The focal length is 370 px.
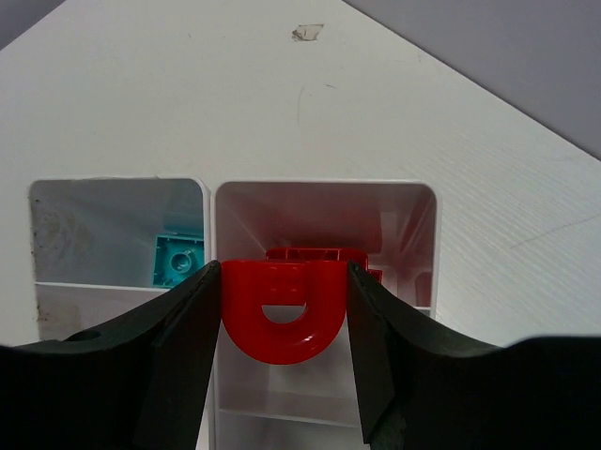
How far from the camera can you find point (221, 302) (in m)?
0.14

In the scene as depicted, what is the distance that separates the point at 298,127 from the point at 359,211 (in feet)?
0.57

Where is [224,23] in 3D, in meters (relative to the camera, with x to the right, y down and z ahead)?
(-0.078, -0.214, 0.376)

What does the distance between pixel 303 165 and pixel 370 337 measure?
225mm

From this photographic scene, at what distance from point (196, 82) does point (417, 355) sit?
0.36m

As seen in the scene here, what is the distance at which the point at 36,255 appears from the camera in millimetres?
182

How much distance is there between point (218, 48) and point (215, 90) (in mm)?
52

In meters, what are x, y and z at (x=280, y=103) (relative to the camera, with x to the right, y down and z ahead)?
(-0.019, -0.116, 0.334)

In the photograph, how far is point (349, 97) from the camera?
1.066ft

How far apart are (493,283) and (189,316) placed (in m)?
0.23

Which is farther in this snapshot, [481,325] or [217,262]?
[481,325]

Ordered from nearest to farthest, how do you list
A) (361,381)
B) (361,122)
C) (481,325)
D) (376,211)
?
(361,381)
(376,211)
(481,325)
(361,122)

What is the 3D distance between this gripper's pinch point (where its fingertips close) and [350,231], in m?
0.06

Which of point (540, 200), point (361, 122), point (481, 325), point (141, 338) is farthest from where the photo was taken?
point (361, 122)

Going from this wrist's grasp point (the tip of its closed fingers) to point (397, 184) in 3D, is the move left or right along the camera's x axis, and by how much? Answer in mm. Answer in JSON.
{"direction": "right", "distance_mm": 45}

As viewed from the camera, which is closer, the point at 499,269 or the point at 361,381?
the point at 361,381

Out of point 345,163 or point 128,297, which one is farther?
point 345,163

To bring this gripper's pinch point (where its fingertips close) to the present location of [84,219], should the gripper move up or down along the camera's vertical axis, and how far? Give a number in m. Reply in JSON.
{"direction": "up", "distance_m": 0.023}

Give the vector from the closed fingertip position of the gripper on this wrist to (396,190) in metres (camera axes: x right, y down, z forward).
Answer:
(0.046, -0.033, 0.003)

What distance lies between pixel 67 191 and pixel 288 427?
7.73 inches

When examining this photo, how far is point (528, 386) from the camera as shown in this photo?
0.04 meters

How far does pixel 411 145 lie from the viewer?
30.1 centimetres

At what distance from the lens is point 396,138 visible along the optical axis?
0.31 meters

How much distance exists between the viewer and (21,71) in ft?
1.31

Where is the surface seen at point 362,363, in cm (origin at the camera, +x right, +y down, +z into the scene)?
(1.9, 4.1, 11.4)

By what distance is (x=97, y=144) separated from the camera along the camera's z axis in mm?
351

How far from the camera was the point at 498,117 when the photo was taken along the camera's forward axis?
298 mm
